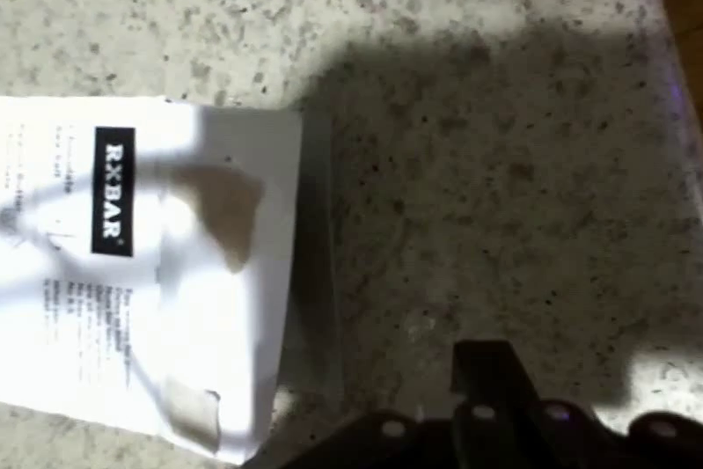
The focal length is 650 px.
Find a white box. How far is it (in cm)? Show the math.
Pixel: (59, 257)
Endpoints: (20, 405), (53, 98)
Size in pixels = sqrt((53 - 20)**2 + (405 - 98)**2) = 309 px
Actual size ~ 12.1 cm
Distance from the camera = focal length * actual size / size in pixels = 650 * 12.1 / 309 = 25.5 cm
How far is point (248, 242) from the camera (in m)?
0.214
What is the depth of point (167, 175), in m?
0.224
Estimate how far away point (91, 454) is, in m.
0.332
